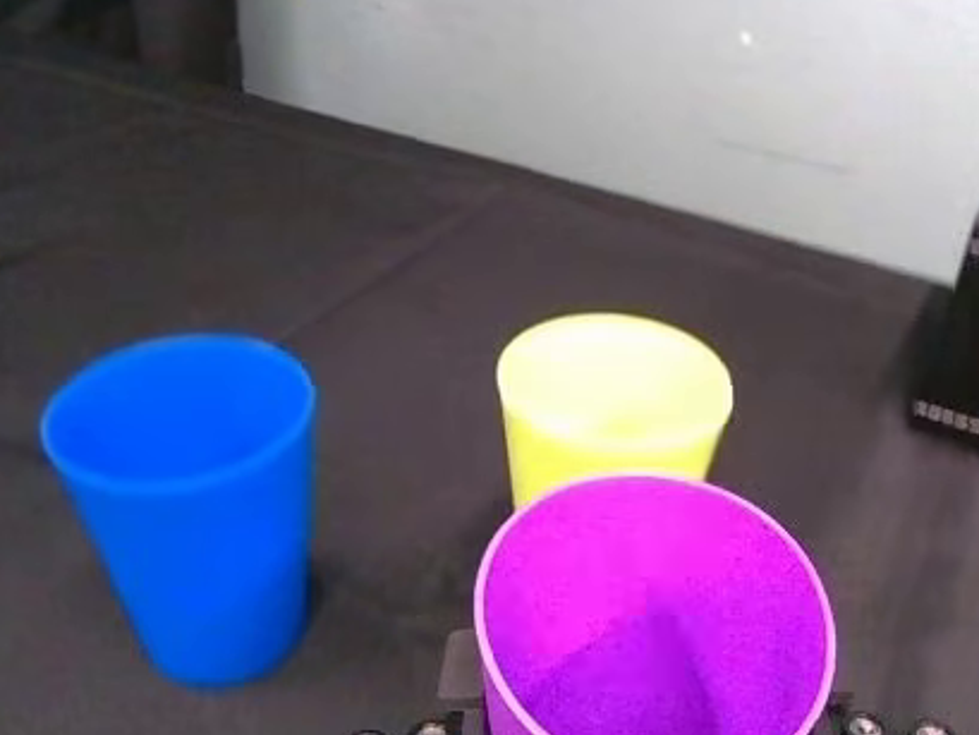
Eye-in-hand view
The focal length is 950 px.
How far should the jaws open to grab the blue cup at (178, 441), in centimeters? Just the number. 5.6
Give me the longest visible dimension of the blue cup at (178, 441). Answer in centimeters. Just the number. 9.6
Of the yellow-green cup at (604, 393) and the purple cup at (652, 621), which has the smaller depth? purple cup
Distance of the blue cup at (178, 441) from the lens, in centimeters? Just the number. 27.0
